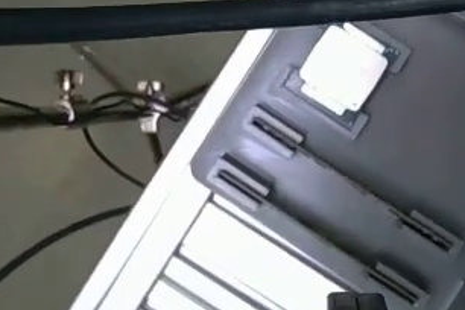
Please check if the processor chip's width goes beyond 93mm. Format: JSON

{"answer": false}

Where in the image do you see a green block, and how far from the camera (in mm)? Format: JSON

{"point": null, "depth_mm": null}

